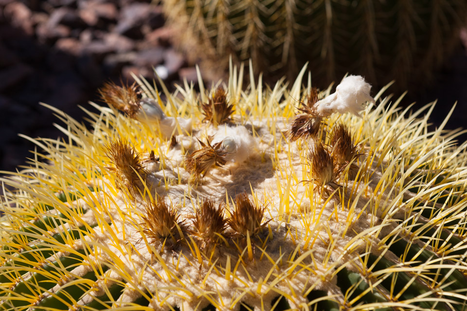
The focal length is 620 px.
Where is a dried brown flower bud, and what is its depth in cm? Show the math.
Pixel: (127, 164)
Edge pixels: (115, 141), (141, 192)
Size in pixels = sqrt((141 - 115)^2 + (192 - 141)^2) = 57 px
Real size ≈ 4.0 cm
Depth = focal length * real size / size in pixels = 620 * 4.0 / 57 = 43.5 cm
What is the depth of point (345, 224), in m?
0.398
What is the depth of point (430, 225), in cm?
41.0
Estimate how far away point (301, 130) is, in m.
0.444
